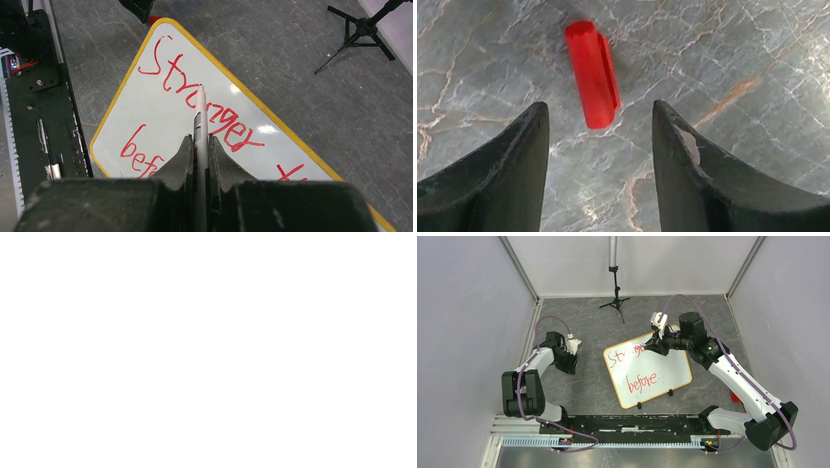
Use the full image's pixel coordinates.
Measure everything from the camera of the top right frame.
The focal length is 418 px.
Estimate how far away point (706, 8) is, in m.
0.150
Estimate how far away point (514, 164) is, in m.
0.091
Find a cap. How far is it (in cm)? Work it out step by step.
Position in the image: (592, 73)
Edge pixels: (575, 78), (614, 68)
Apparent size = √((614 - 575)² + (78 - 68)²) = 40 px
Physical size ≈ 1.5 cm
Distance = focal length × physical size / apparent size = 418 × 1.5 / 40 = 15.7 cm
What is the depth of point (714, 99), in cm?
17.1
